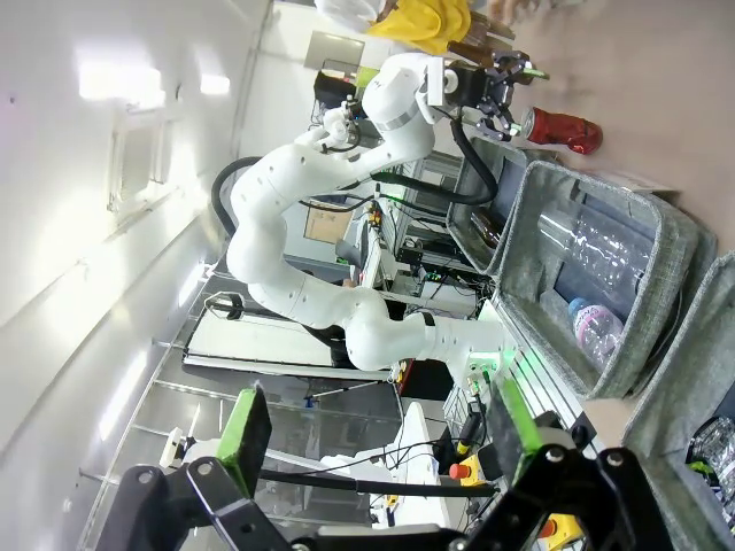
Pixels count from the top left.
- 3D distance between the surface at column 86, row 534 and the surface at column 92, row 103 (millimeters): 3081
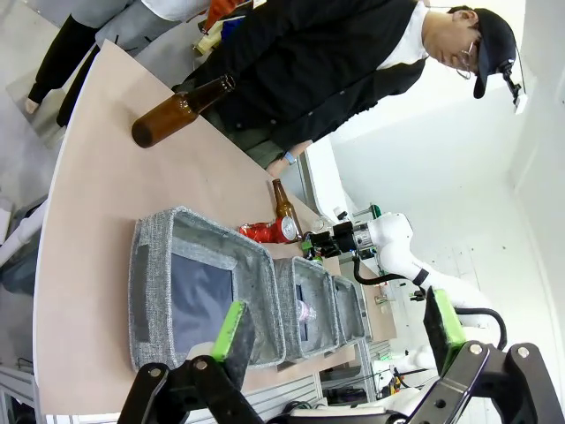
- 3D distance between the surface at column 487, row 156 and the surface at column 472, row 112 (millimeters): 881
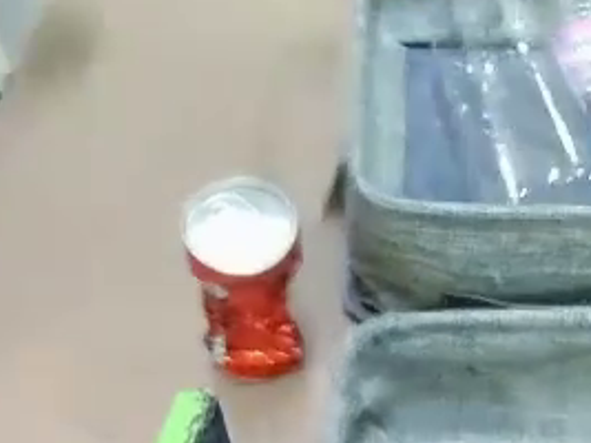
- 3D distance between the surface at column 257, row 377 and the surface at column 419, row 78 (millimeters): 260
